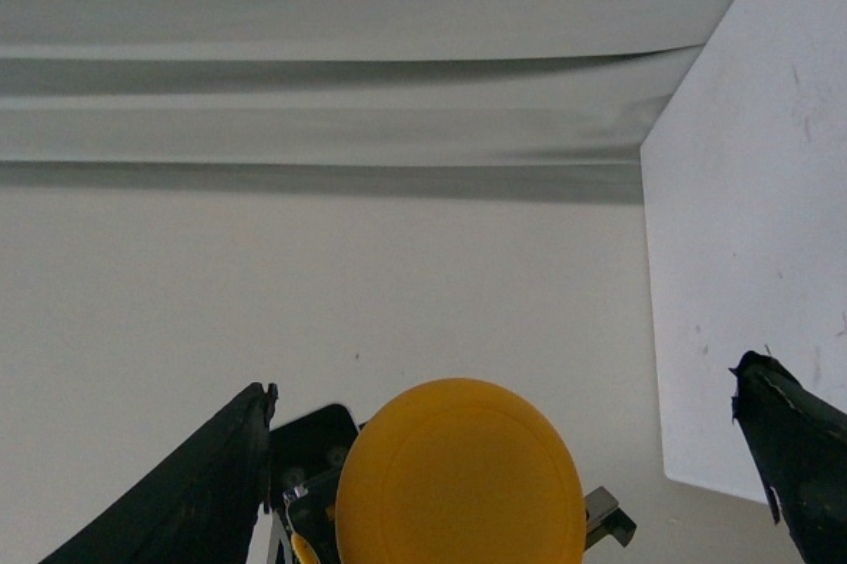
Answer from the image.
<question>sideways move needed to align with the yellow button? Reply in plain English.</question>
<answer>For the yellow button: 0.4 cm left.</answer>
